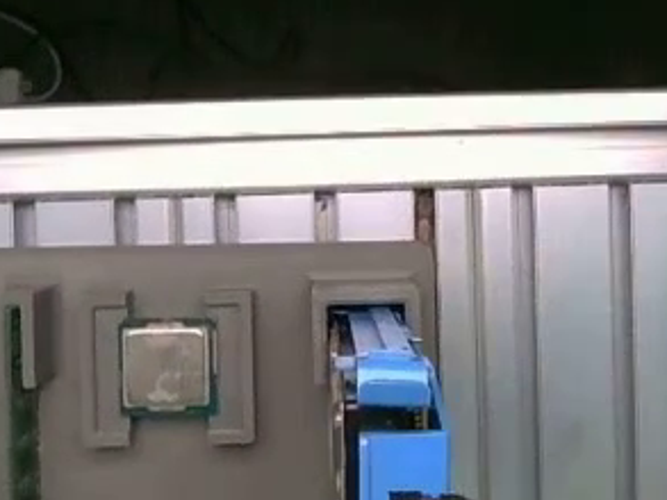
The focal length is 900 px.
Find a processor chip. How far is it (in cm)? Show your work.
Pixel: (167, 355)
Edges: (121, 368), (215, 368)
Size in pixels = 215 - 121 = 94 px
Actual size ≈ 3.5 cm
Depth = focal length * actual size / size in pixels = 900 * 3.5 / 94 = 33.5 cm
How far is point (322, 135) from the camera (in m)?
0.362
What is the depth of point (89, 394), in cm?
33.9
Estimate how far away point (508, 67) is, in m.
1.203
